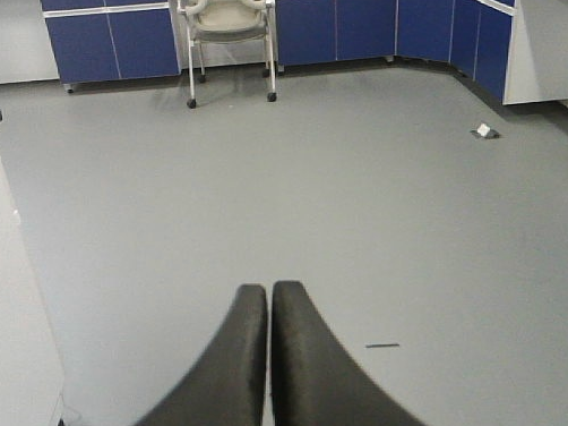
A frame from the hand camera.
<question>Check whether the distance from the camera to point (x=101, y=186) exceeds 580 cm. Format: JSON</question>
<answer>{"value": false}</answer>
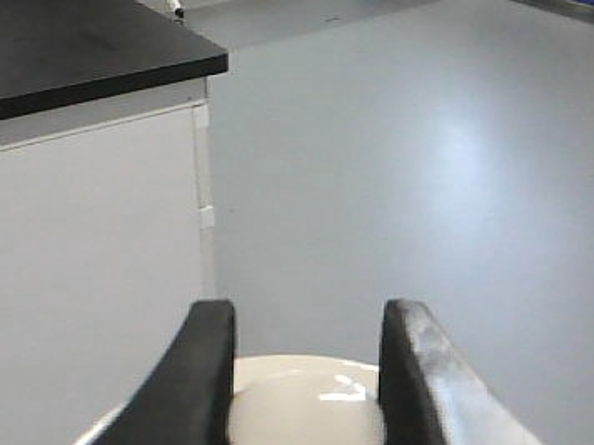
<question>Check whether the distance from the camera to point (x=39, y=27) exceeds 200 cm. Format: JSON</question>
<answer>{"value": false}</answer>
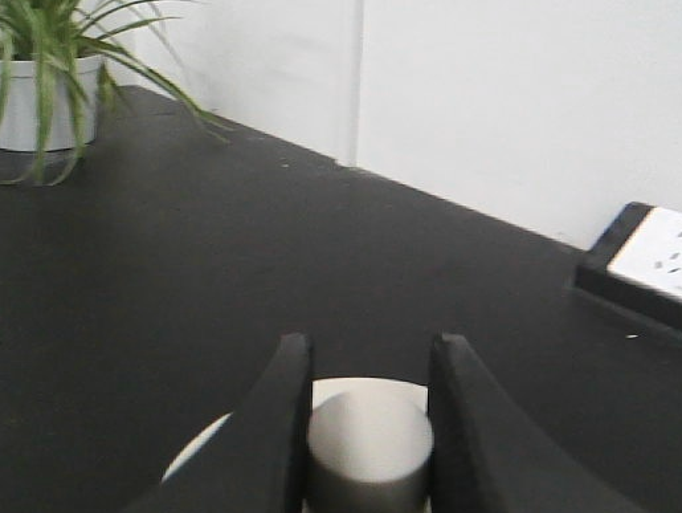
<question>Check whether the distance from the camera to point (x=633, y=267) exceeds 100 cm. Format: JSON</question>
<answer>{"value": false}</answer>
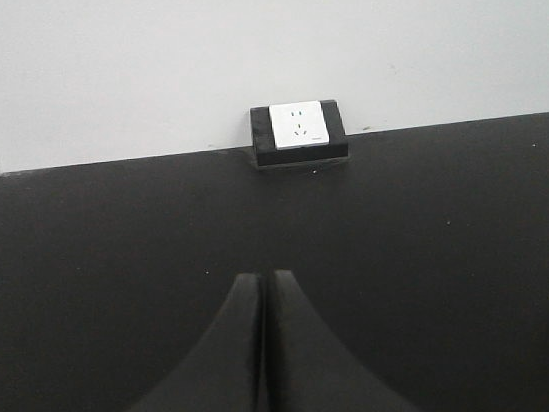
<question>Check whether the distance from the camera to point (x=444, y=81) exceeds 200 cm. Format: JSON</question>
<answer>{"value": false}</answer>
